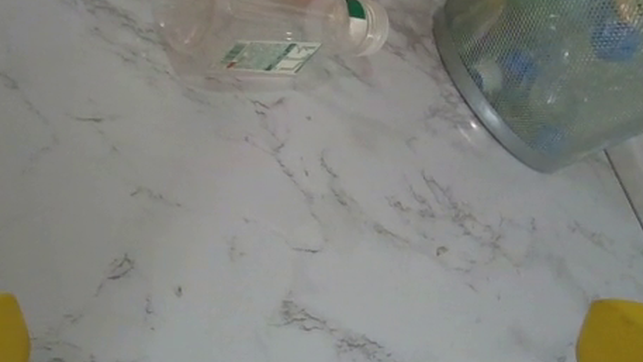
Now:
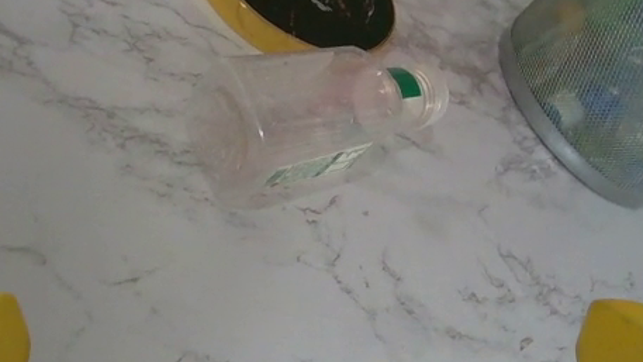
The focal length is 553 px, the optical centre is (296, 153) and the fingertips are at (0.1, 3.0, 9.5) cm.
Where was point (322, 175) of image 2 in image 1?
[273, 71]
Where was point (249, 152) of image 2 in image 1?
[213, 25]
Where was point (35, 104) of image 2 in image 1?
out of view
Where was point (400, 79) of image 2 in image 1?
[349, 0]
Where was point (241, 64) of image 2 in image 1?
out of view
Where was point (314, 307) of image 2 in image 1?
[259, 180]
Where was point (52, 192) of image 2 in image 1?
[25, 32]
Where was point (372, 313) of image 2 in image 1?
[309, 196]
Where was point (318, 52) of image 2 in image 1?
out of view
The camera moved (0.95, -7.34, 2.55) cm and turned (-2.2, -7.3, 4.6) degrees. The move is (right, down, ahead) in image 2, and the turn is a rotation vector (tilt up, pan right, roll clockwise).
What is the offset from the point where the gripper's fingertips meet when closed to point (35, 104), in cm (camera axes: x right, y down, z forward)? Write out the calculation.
Same point in image 1: out of view, so can't triangulate
Estimated depth ≈ 25.5 cm
Right of the camera = (x - centre x) * depth / focal length = (35 - 296) * 25.5 / 553 = -12.0 cm
Down from the camera = (y - centre y) * depth / focal length = (104 - 153) * 25.5 / 553 = -2.3 cm
From the fingertips = (right, down, depth) - fingertips = (-12.0, -2.3, 25.5) - (0.1, 3.0, 9.5) = (-12.1, -5.3, 16.0) cm
Would closing now pinch that exact spot? no
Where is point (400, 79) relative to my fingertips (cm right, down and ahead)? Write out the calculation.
Same point in image 1: (349, 0)
Lens distortion: small
With the camera's turn undone = (349, 0) rotated by (2.2, 7.3, -4.6) degrees = (409, -33)
Shift in y = -33 - 79 = -112 px
Pixels from centre = -33 - 153 = -186 px
Depth = (focal length * move down - pixels from centre * move ahead) / shift = (553 * (-7.34) - (-186) * 2.55) / (-112) = (-4059.02 - (-474.3)) / (-112) = -3584.72 / (-112) = 32.0 cm
Right of the camera = (x - centre x) * depth / focal length = (400 - 296) * 32.0 / 553 = 6.0 cm
Down from the camera = (y - centre y) * depth / focal length = (79 - 153) * 32.0 / 553 = -4.3 cm
From the fingertips = (right, down, depth) - fingertips = (6.0, -4.3, 32.0) - (0.1, 3.0, 9.5) = (5.9, -7.3, 22.5) cm
Would closing now pinch that exact spot? no
